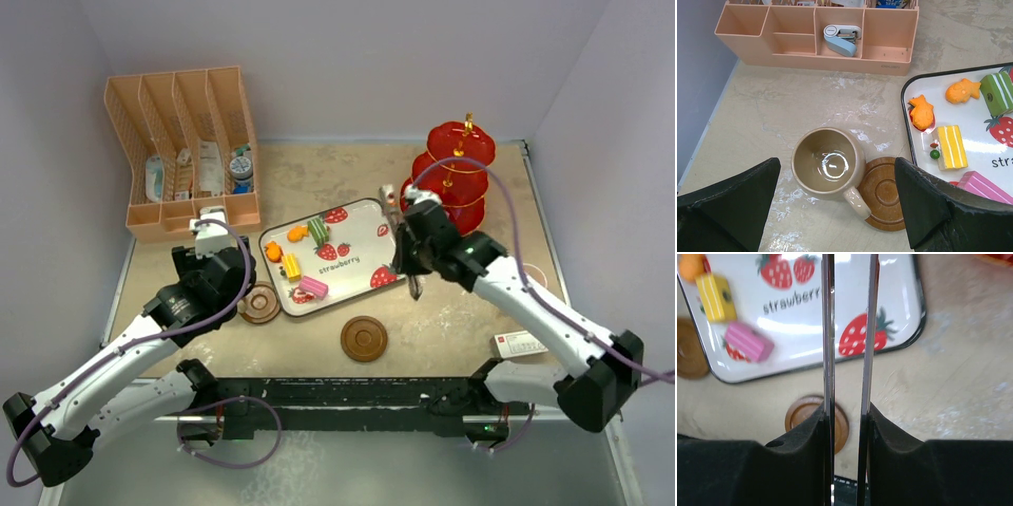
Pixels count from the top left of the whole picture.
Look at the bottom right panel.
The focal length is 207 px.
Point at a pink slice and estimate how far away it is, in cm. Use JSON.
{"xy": [748, 342], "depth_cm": 30.6}
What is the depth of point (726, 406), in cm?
38.0
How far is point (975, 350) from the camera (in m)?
0.278
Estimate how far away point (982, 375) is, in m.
0.283
